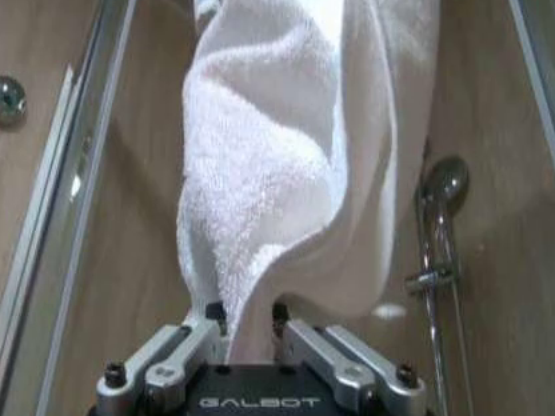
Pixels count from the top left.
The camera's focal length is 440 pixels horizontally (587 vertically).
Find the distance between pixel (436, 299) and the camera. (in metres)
It's roughly 0.960 m from the lens.
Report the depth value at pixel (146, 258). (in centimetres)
99.6 cm from the camera.
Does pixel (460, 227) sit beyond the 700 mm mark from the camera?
yes
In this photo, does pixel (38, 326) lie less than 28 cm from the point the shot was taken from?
no
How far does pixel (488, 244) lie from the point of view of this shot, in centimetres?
93.7 cm from the camera.
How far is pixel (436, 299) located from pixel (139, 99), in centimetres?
Approximately 79.0 cm.
